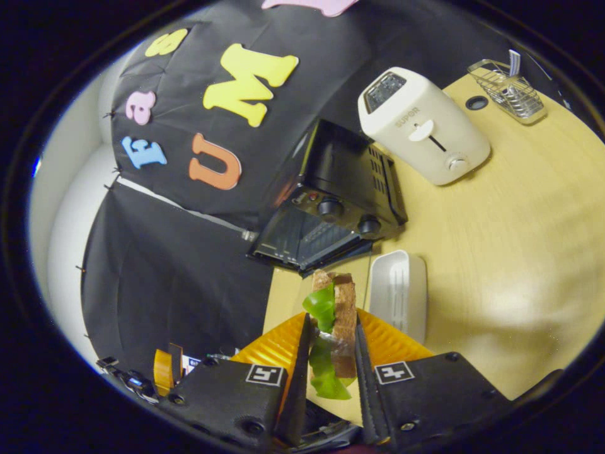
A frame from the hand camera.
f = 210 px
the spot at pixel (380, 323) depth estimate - 0.106 m
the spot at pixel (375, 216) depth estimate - 0.275 m
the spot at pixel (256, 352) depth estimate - 0.084 m
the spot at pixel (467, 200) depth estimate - 0.211 m
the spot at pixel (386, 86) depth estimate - 0.224 m
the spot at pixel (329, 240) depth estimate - 0.453 m
